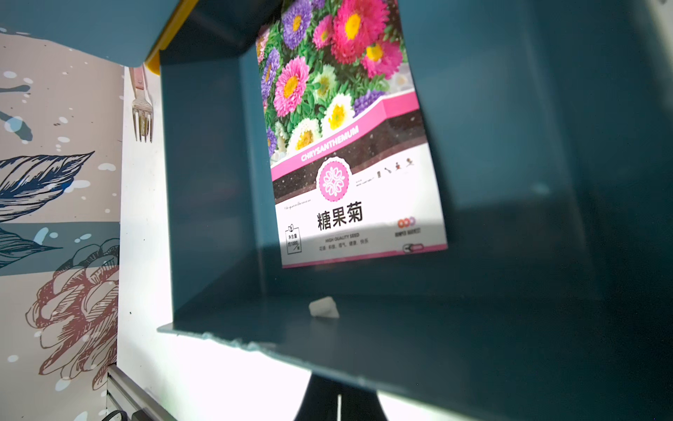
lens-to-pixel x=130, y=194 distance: 441 mm
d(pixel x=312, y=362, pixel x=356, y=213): 68 mm
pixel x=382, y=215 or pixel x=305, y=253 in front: pixel x=382, y=215
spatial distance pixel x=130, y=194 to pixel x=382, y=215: 524 mm
